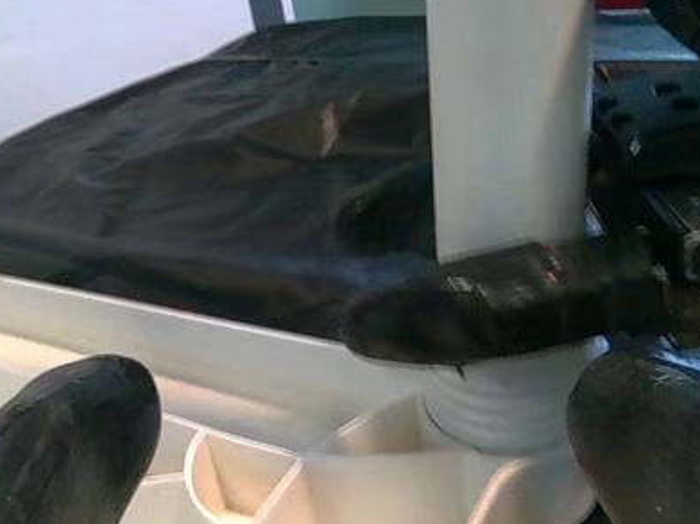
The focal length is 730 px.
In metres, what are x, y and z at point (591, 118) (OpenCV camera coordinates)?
(0.063, -0.037, 0.199)

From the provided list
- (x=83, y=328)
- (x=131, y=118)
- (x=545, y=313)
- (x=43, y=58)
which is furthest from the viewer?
(x=43, y=58)

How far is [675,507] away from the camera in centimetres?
8.1

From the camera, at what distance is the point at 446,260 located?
0.663ft

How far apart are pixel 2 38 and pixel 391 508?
2.403ft

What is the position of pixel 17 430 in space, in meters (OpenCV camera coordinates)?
(-0.034, 0.017, 0.071)

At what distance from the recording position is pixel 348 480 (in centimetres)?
19.6

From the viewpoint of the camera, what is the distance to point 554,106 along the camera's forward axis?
175 mm

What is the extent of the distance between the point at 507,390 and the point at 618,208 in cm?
5.6

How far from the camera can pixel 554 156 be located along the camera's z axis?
0.18 meters

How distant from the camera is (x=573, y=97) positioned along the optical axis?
17.7 centimetres

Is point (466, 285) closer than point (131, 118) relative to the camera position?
Yes

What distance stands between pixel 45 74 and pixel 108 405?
803 millimetres

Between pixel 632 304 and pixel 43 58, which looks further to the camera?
pixel 43 58

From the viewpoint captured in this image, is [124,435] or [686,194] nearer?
[124,435]

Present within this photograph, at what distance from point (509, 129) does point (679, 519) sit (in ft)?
0.37

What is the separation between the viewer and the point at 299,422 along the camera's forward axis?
0.25m

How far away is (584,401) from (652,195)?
101mm

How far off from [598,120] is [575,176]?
2.0 cm

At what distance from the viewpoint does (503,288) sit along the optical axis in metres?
0.17

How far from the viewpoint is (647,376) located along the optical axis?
0.09 m

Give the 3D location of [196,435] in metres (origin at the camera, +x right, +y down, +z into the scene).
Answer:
(-0.046, 0.052, 0.214)

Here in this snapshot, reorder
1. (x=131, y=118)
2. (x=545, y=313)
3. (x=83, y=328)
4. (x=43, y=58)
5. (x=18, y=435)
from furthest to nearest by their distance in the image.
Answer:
(x=43, y=58) > (x=131, y=118) > (x=83, y=328) > (x=545, y=313) > (x=18, y=435)
